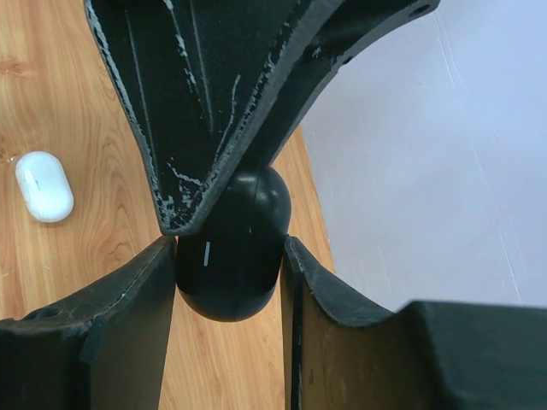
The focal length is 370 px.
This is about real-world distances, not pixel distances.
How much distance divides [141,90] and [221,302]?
3.04 inches

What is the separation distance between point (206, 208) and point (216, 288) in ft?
0.11

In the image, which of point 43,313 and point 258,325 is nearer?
point 43,313

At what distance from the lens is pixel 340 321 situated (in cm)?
6.4

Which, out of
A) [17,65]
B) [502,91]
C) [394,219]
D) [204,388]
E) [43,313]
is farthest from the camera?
[394,219]

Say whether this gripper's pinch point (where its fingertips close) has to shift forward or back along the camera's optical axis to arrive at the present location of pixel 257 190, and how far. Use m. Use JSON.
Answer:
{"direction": "back", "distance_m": 0.027}

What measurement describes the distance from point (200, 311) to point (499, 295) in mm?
424

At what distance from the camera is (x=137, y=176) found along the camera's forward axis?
1.313 feet

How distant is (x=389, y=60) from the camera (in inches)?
20.33

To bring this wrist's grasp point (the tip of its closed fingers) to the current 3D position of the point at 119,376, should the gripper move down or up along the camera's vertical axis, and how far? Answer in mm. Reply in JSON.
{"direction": "down", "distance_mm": 20}

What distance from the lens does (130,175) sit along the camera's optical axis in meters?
0.39

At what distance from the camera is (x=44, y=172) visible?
1.023ft

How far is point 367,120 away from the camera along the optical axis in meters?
0.54

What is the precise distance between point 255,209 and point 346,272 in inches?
19.11

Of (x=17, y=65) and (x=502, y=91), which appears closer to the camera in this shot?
(x=17, y=65)

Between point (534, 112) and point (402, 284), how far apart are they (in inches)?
9.99

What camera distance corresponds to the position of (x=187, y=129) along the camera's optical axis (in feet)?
0.35

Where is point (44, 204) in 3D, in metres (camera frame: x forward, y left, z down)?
(0.307, 0.205, 0.000)

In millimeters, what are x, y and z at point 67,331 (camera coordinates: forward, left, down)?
(55, 33, 20)

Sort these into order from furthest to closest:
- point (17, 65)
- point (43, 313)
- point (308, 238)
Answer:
point (308, 238), point (17, 65), point (43, 313)

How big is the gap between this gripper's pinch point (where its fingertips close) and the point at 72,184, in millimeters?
273

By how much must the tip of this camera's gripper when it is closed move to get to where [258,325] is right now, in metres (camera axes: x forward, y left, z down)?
(0.319, -0.001, 0.137)

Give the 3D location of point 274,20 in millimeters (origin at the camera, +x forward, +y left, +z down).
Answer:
(90, 0, -45)

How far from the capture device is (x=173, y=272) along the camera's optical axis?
13.4cm

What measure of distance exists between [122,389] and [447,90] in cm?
49.4

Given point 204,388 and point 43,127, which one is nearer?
point 43,127

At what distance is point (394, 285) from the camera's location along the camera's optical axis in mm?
530
